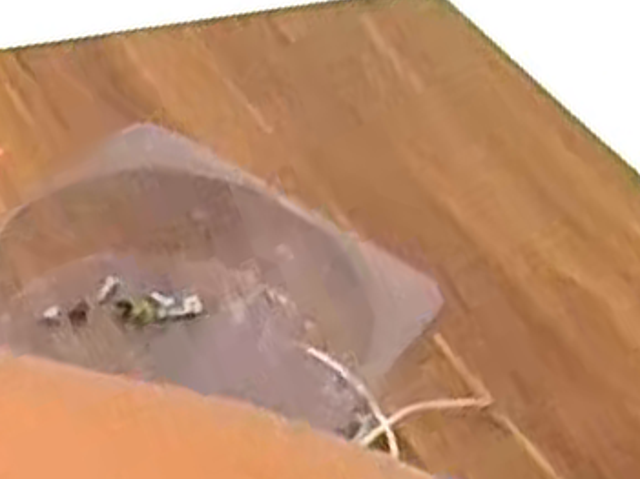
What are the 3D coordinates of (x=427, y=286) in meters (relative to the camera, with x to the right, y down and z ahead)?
(0.041, 0.018, 0.539)

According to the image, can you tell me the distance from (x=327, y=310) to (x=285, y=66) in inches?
6.54

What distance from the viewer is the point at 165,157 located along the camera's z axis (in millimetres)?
577

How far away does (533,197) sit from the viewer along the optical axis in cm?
69.5

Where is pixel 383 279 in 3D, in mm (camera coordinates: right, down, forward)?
(24, 16, 543)

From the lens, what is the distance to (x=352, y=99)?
71.4 centimetres

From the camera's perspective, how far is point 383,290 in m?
0.542

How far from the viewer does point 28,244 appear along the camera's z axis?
0.571m

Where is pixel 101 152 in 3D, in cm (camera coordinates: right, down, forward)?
(-9.5, -3.8, 56.8)

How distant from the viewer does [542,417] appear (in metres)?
0.585

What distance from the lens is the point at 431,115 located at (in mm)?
721

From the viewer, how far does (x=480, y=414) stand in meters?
0.578

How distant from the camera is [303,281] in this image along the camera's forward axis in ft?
2.039
